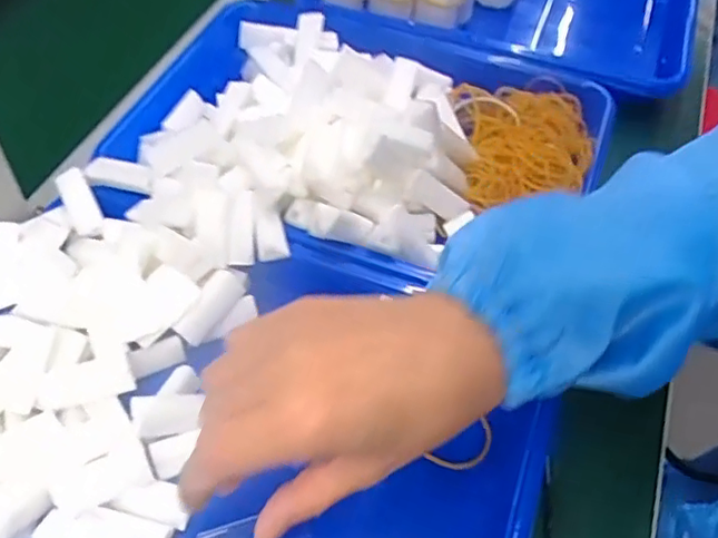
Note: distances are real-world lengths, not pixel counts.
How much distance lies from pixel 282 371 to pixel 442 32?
1.322 ft

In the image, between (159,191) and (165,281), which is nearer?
(165,281)

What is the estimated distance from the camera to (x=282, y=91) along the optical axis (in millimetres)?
492

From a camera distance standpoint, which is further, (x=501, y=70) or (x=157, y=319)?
(x=501, y=70)

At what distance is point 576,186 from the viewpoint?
1.522 feet

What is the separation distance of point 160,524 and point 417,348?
0.166 metres

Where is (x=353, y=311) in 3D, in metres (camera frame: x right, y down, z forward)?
(-0.003, 0.018, 0.282)

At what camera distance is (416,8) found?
0.580m

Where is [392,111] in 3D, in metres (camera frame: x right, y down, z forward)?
(0.021, -0.100, 0.439)

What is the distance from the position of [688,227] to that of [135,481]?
283 millimetres

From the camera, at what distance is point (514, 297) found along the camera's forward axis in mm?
259

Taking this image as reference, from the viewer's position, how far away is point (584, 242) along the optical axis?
0.883 ft

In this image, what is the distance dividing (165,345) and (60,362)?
58 mm

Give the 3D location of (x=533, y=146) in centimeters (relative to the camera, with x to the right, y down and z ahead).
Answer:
(12.2, -8.5, 48.2)

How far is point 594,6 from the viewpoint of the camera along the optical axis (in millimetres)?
738

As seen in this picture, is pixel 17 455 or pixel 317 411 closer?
pixel 317 411

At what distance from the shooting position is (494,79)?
554 millimetres

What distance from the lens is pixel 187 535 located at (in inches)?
12.06

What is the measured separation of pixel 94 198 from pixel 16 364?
132mm

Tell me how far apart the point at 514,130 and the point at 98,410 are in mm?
345

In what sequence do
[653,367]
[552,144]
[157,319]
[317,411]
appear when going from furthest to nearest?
[552,144], [157,319], [653,367], [317,411]

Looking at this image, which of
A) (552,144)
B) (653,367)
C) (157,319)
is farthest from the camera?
(552,144)

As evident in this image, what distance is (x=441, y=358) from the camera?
0.851 ft
